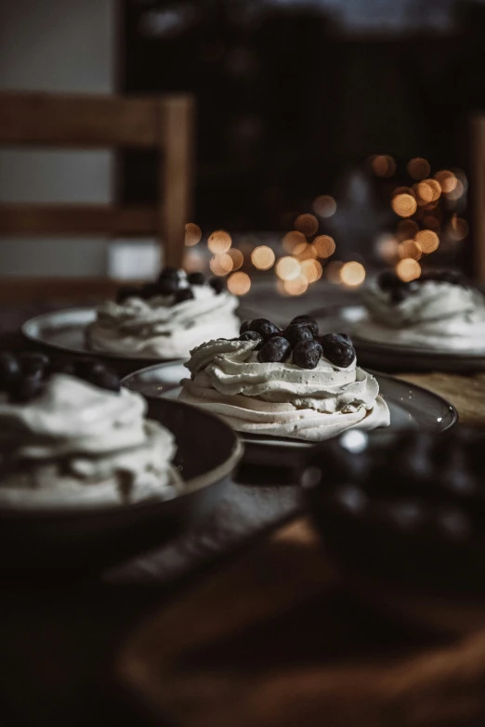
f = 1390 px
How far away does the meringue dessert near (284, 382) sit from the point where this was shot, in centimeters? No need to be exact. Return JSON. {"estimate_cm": 64}
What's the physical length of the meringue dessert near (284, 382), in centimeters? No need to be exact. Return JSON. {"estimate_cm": 9}
